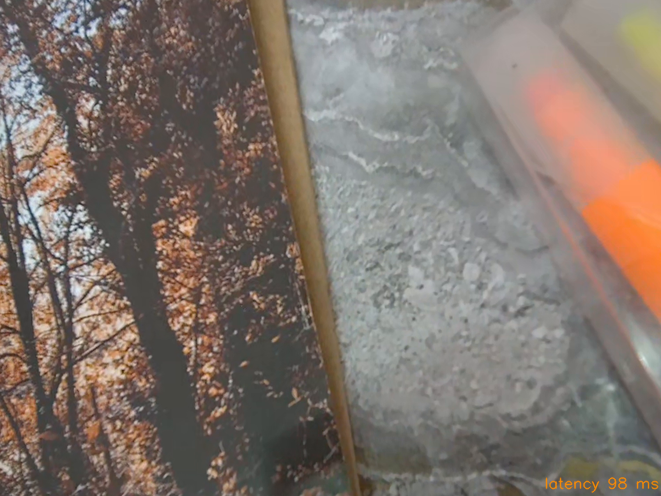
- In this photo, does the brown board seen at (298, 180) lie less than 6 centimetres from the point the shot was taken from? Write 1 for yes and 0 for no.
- 0
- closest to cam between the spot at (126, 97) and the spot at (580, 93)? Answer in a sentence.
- Measured from the camera, the closer of the spot at (126, 97) and the spot at (580, 93) is the spot at (580, 93).
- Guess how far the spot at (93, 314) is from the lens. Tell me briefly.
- The depth of the spot at (93, 314) is 13.9 centimetres.
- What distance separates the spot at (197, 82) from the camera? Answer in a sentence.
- Relative to the camera, the spot at (197, 82) sits at a depth of 13.8 centimetres.
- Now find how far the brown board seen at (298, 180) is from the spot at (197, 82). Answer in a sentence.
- The spot at (197, 82) and the brown board seen at (298, 180) are 4.2 centimetres apart.
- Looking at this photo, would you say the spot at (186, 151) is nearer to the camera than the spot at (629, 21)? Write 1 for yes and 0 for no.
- 0
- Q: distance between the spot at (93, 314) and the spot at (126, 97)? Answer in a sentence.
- The distance from the spot at (93, 314) to the spot at (126, 97) is 6.3 centimetres.
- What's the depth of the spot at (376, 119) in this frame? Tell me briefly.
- The depth of the spot at (376, 119) is 12.1 centimetres.
